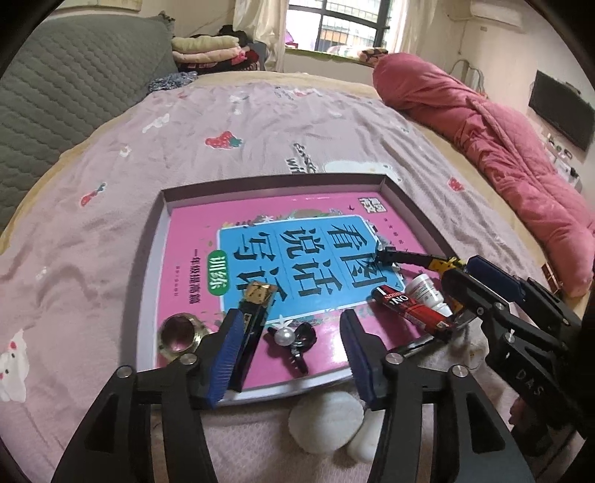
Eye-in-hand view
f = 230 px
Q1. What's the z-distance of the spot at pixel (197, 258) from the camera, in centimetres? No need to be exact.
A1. about 21 cm

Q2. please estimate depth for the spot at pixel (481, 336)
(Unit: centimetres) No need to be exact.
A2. about 17 cm

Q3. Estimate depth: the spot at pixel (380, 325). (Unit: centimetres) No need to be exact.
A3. about 18 cm

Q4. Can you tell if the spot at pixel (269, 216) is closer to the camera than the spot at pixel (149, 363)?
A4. nope

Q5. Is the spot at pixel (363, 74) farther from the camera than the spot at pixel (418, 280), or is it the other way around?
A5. the spot at pixel (363, 74)

